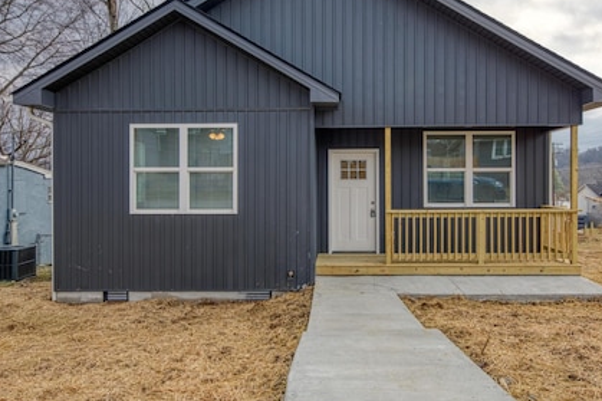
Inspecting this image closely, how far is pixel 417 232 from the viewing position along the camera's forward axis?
354 inches

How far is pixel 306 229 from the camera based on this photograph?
25.4 ft

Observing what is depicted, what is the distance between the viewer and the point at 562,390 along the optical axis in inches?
154

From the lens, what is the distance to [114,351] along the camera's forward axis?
5.35 metres

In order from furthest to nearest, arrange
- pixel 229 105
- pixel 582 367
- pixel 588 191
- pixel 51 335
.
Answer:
pixel 588 191 → pixel 229 105 → pixel 51 335 → pixel 582 367

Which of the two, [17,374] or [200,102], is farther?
[200,102]

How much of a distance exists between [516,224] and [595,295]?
7.36 feet

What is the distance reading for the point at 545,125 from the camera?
26.5 feet

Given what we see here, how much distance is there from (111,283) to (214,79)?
354cm

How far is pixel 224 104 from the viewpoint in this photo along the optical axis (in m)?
7.63

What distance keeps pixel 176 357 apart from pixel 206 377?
77cm

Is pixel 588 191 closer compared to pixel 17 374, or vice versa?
pixel 17 374

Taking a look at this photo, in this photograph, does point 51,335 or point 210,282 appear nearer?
point 51,335

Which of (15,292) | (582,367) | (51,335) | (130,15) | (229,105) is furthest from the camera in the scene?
(130,15)

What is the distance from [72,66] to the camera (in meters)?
7.31

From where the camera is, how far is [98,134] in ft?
25.4

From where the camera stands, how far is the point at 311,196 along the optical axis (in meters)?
7.73

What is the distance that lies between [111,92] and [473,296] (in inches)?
243

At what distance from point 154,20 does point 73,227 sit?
3.39 m

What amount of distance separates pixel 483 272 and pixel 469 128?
2.59 metres

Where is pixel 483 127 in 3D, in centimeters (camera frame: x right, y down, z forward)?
(322, -130, 856)

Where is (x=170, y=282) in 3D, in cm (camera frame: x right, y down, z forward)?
(-201, 125, 783)

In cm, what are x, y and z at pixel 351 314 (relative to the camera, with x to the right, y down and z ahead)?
(61, 134, 598)
